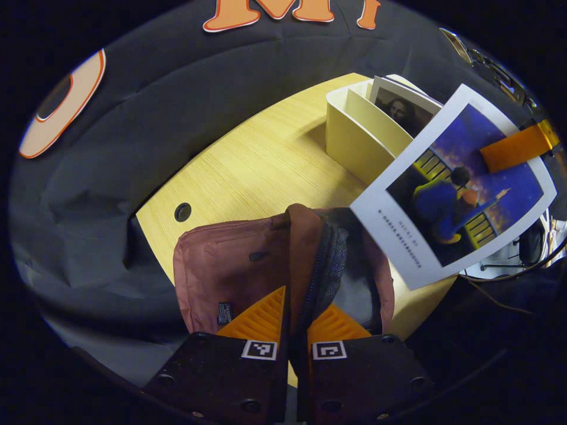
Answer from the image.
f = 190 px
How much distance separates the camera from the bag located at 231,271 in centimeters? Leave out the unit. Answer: 31.7
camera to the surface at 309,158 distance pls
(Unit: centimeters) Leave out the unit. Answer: 46.7
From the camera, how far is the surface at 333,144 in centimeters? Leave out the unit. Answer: 40.6
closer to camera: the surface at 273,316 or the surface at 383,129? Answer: surface at 273,316
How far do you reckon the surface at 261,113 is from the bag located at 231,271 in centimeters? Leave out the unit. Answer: 54.9
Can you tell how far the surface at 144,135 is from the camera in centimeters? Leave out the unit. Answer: 30.0
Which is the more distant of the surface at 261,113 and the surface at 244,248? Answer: surface at 261,113
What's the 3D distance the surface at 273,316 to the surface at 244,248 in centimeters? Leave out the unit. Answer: 24.6
